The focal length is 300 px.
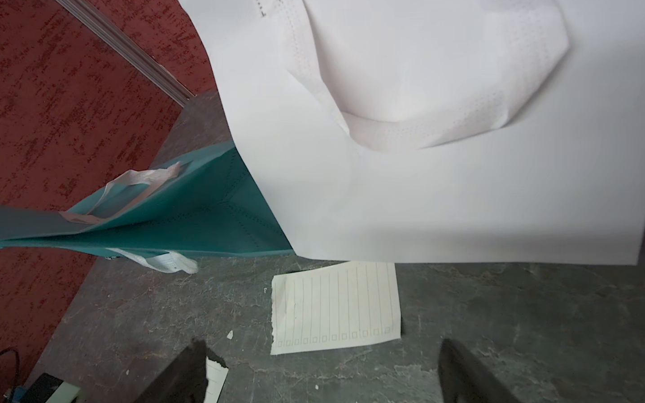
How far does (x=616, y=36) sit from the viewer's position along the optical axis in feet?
0.379

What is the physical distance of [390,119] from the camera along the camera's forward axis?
0.185 metres

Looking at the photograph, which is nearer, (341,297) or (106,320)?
(341,297)

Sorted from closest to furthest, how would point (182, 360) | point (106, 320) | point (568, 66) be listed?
point (182, 360), point (568, 66), point (106, 320)

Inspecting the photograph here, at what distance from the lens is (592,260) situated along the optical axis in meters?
0.175

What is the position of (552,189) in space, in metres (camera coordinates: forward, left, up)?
(0.158, -0.119, 0.006)

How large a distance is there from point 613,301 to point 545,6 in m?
0.163

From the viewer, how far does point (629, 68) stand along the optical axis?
118 mm

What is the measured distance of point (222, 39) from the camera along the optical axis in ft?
0.641

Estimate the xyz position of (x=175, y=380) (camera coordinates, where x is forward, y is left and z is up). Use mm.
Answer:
(77, 37, -42)

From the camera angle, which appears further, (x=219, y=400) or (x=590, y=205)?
(x=219, y=400)

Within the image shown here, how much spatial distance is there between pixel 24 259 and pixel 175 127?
15.75 inches

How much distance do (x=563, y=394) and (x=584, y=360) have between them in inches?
0.87

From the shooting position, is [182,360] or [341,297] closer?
[182,360]

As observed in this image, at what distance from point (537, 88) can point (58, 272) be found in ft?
2.824

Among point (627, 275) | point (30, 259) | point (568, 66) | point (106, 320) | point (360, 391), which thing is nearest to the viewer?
point (568, 66)

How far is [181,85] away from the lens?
83.4 centimetres

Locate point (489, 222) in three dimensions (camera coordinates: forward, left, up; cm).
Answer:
(18.4, -10.0, -1.1)

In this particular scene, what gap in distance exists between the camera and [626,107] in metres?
0.125

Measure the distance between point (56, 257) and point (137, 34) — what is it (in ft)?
1.666

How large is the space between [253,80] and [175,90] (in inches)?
29.77

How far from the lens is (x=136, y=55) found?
0.748 m

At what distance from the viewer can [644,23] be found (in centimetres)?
11.1
